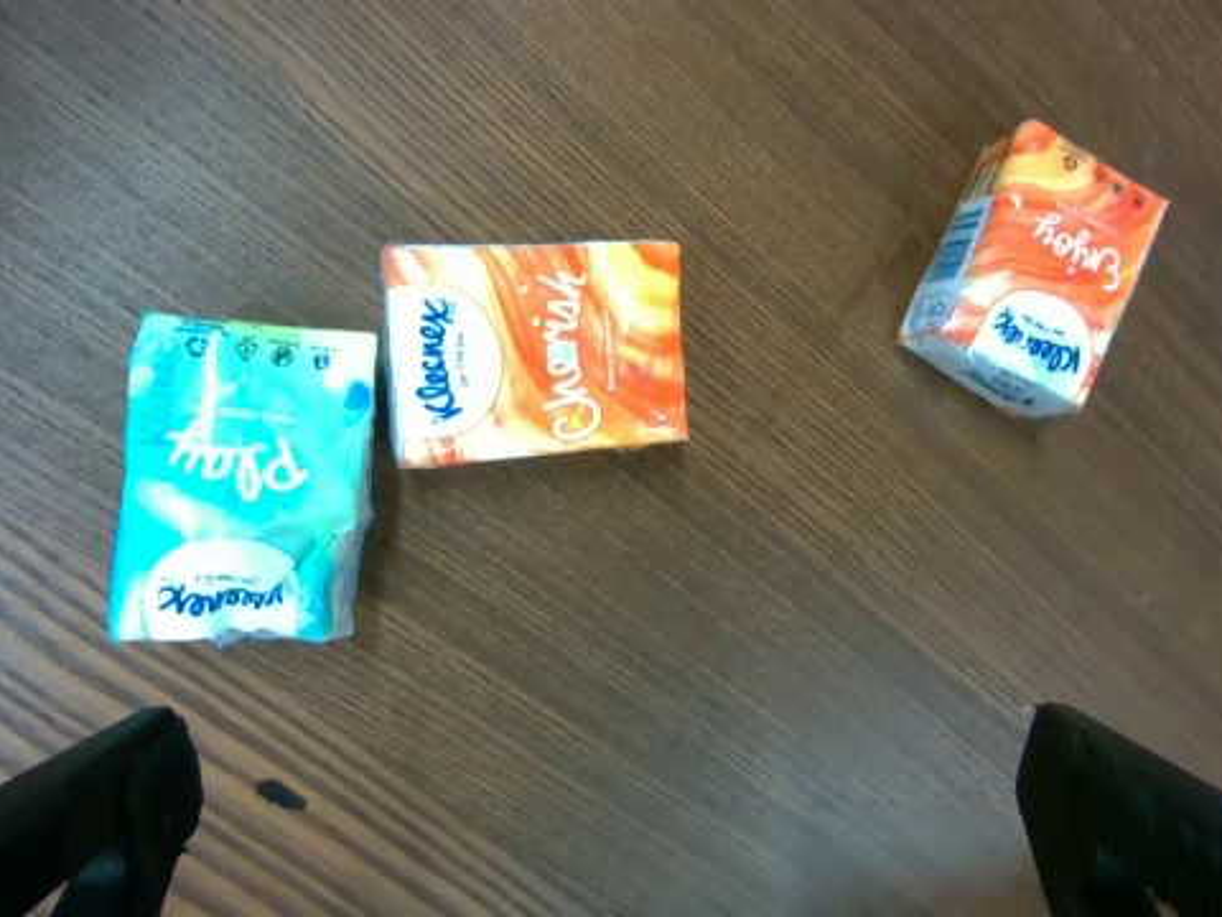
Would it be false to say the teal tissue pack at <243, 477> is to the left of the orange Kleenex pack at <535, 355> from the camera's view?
no
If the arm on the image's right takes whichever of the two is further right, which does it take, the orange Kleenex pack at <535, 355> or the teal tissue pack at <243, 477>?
the orange Kleenex pack
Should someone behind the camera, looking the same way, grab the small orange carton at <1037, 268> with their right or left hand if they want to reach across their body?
left
